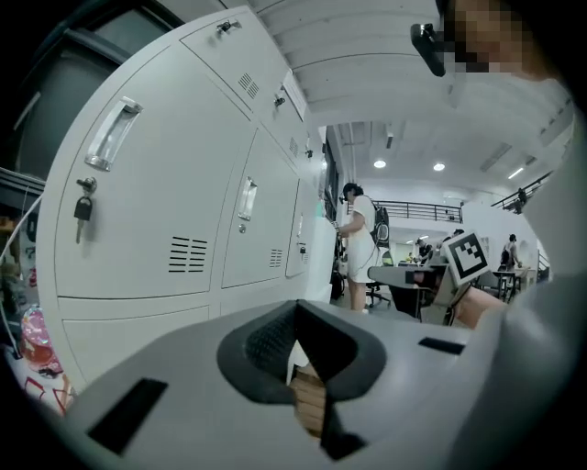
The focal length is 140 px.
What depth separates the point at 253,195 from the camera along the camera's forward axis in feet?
1.123

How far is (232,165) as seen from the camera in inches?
10.61

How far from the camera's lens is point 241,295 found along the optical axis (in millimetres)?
327

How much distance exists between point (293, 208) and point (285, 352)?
0.504m

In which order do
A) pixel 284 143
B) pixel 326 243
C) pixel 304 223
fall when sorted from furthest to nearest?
pixel 326 243 → pixel 304 223 → pixel 284 143

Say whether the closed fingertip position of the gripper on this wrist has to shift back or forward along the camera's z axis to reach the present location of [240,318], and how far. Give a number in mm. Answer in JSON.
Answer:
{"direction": "back", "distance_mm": 35}

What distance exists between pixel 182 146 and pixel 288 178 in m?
0.371

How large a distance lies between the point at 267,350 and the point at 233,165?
32.5 cm

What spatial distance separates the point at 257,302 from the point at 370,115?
1.954 meters

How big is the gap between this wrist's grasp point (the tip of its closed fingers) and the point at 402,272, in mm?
182

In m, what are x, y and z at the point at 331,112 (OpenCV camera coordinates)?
(0.419, -1.415, 1.244)

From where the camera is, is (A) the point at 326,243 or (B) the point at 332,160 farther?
(B) the point at 332,160

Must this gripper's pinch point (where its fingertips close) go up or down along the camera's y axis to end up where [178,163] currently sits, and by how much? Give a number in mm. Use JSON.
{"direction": "up", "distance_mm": 170}

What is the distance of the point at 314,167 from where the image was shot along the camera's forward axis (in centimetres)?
74.2

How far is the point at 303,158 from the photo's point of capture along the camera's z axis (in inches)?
23.65

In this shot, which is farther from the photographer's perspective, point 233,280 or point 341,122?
point 341,122

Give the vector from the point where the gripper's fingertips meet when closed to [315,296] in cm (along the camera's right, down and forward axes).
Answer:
(11.3, 31.0, 68.1)

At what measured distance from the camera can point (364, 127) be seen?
3.661 meters

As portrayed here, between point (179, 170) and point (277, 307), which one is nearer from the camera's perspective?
point (277, 307)

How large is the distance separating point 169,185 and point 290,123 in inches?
19.98

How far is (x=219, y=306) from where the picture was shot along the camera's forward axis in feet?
0.872

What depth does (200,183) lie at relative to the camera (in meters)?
0.212

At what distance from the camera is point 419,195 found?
4.806 metres

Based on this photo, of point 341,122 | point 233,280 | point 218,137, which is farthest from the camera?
point 341,122

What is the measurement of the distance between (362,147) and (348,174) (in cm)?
169.4

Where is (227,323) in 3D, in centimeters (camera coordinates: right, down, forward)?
(-4.0, 5.1, 6.8)

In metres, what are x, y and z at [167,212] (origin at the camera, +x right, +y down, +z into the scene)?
(-0.196, -0.036, 0.167)
